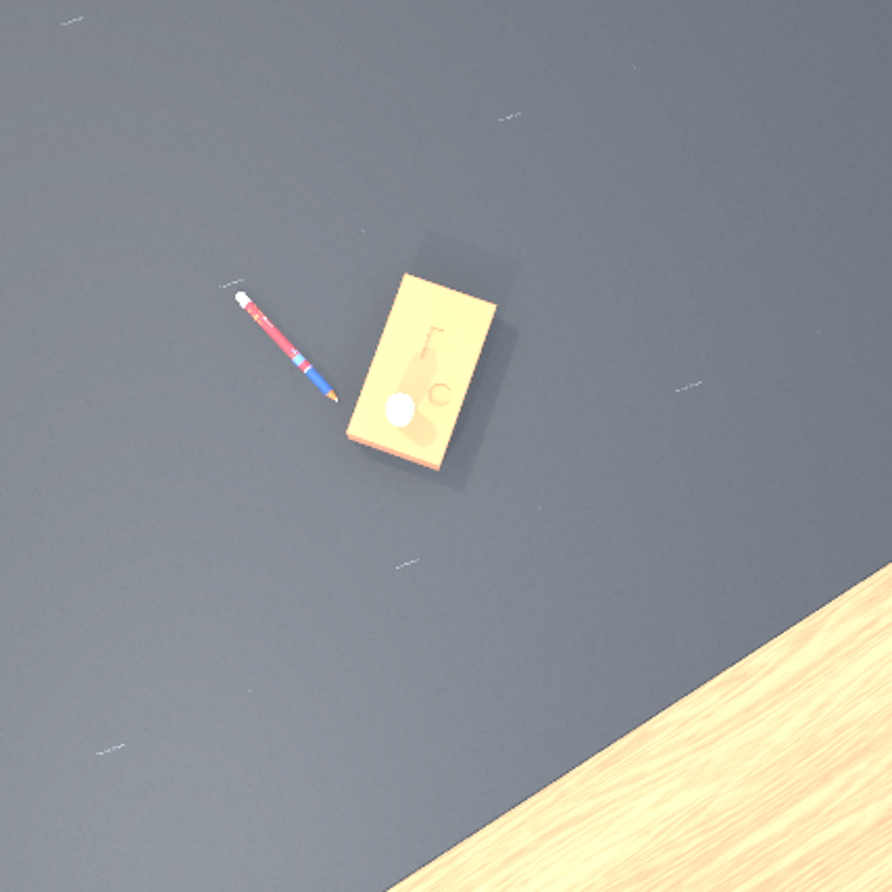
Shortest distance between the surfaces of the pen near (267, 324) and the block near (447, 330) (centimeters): 1.8
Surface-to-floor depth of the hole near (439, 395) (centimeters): 0.5
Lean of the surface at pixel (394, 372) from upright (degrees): 90
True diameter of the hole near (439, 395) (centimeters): 1.8
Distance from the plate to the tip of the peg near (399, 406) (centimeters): 3.5
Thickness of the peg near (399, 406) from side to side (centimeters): 2.1
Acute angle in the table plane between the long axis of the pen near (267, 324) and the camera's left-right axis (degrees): 47
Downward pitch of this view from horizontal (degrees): 83
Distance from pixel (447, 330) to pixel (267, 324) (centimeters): 14.7
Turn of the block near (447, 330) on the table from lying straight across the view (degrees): 71
